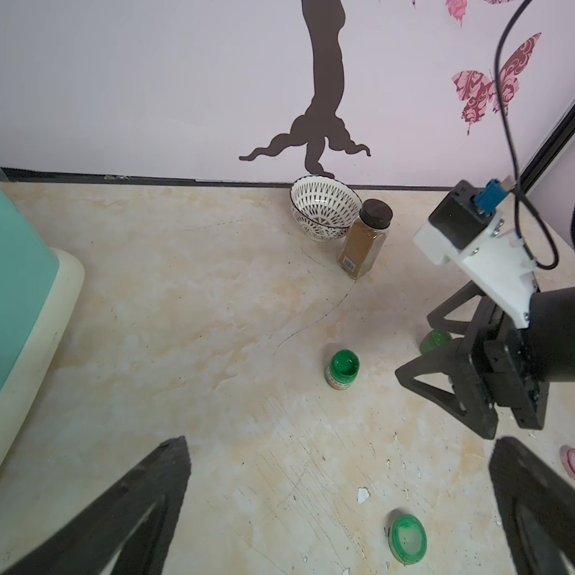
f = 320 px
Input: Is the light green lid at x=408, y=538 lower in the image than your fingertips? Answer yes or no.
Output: Yes.
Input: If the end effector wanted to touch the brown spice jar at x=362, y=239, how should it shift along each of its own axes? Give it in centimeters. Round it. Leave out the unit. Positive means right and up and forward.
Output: 4, -7, 34
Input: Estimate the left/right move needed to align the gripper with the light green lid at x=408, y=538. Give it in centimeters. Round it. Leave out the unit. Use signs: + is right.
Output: 6
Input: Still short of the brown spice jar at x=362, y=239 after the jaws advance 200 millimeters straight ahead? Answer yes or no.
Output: Yes.
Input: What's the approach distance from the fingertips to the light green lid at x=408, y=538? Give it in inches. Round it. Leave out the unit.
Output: 4
